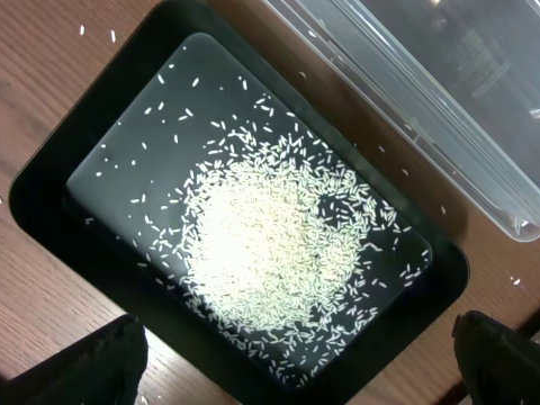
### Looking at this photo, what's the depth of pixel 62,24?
0.263 meters

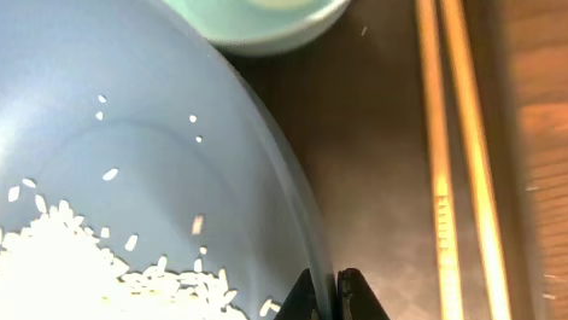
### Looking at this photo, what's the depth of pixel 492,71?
0.171 meters

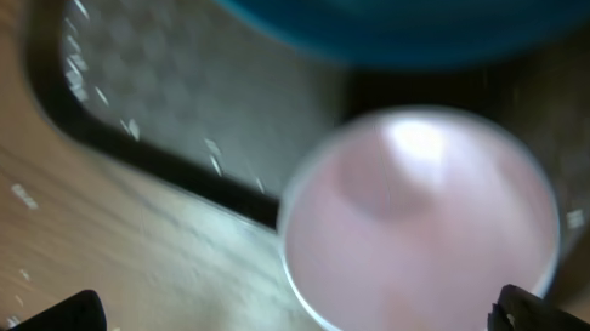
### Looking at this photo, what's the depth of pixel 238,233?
0.217 meters

